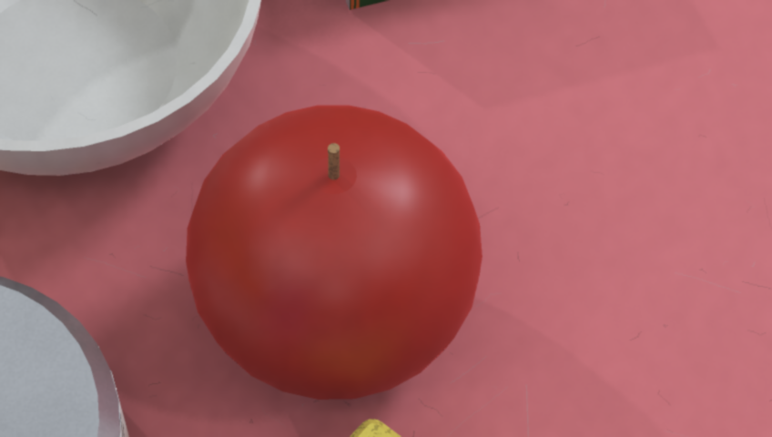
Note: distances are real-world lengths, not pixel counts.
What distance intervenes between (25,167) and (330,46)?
101 millimetres

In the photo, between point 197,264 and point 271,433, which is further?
point 271,433

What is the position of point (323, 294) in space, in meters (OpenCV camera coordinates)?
(-0.013, 0.016, 0.329)

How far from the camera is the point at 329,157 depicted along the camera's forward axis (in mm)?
328

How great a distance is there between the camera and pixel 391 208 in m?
0.33

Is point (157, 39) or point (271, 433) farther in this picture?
point (157, 39)

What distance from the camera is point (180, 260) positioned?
1.301ft

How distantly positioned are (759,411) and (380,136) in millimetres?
118

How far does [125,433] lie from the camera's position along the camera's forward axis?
348 millimetres

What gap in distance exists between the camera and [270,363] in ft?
1.12

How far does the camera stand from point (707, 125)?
0.42 metres

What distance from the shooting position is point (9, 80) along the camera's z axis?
0.42m

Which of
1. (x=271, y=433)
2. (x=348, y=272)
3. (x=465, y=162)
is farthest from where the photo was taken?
(x=465, y=162)

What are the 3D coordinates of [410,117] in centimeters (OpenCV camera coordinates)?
(0.7, -2.8, 42.3)

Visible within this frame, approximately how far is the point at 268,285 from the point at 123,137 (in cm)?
6.4

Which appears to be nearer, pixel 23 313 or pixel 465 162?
pixel 23 313

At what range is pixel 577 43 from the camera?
439 mm

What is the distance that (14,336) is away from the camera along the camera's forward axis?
0.34 meters

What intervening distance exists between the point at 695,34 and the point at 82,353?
0.666 feet

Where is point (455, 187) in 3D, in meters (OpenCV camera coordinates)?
(0.016, -0.007, 0.348)

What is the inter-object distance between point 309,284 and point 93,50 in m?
0.13

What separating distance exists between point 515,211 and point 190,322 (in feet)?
0.30

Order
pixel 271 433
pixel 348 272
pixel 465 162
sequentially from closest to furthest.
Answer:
pixel 348 272
pixel 271 433
pixel 465 162
